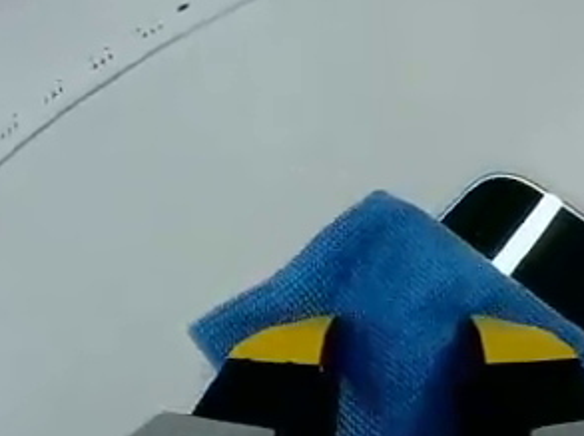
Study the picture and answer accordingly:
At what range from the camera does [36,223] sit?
0.197 m

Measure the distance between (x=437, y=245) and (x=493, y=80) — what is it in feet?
0.371

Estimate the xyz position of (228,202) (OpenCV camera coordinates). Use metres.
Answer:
(-0.028, -0.006, 0.182)

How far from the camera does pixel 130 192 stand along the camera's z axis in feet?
0.641

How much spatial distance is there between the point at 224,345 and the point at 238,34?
19.5 cm

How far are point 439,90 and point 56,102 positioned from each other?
24.4cm

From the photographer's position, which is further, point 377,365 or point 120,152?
point 120,152

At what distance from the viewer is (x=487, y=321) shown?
9.8 cm

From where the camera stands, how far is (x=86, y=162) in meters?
0.212

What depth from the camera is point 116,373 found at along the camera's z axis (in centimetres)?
15.0

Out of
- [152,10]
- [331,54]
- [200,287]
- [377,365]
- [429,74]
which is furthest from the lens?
[152,10]

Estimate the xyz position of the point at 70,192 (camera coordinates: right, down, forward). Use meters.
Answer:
(-0.119, -0.008, 0.203)

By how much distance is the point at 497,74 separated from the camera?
0.192m

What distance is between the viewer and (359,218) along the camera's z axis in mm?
140

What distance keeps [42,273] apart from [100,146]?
0.077 metres

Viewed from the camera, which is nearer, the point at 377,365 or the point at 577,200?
the point at 377,365

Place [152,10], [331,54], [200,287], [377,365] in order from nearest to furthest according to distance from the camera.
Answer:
1. [377,365]
2. [200,287]
3. [331,54]
4. [152,10]

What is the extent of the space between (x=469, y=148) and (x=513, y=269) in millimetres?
63

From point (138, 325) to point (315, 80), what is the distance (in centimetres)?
14.8

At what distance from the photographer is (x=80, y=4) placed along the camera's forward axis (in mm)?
329

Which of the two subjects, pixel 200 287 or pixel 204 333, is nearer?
pixel 204 333

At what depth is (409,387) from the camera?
0.112m

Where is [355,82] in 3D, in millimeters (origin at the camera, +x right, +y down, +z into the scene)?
(32, -69, 206)
